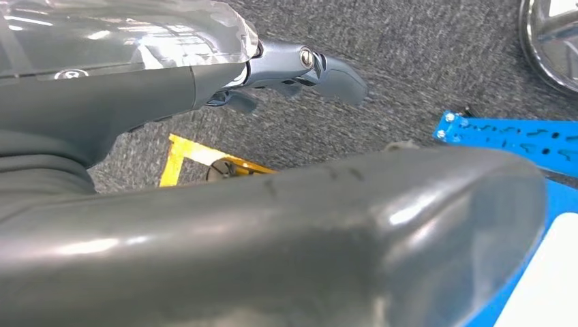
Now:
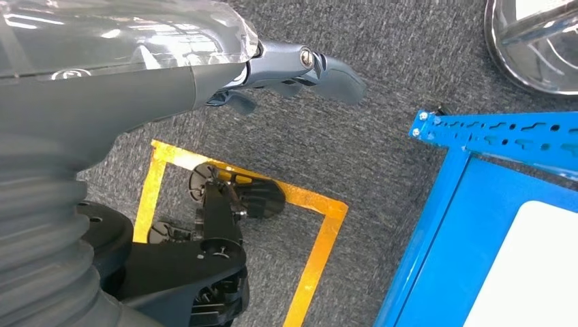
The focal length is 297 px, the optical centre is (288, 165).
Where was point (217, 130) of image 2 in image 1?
[235, 126]
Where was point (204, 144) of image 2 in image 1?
[222, 139]
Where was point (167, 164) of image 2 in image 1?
[184, 159]
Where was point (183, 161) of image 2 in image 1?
[200, 157]
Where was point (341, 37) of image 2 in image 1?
[365, 33]
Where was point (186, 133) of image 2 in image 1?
[204, 128]
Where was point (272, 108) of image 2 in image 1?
[291, 105]
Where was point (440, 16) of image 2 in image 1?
[471, 12]
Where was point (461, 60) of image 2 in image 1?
[492, 59]
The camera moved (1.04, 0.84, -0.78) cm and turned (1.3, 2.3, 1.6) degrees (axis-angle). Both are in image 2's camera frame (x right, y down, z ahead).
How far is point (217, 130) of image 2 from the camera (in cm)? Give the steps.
Match in image 1: (235, 126)
Lens distortion: small
Without the rotation = (235, 126) rotated by (-1.3, -2.3, -1.6) degrees = (222, 134)
Shift in x = 222 − 217 = 5 px, too small to triangulate
Estimated depth ≈ 51.1 cm
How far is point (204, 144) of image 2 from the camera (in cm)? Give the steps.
Match in image 1: (222, 139)
Lens distortion: small
Without the rotation = (222, 139) rotated by (-1.3, -2.3, -1.6) degrees = (209, 148)
Shift in x = 209 − 204 = 5 px, too small to triangulate
Estimated depth ≈ 51.5 cm
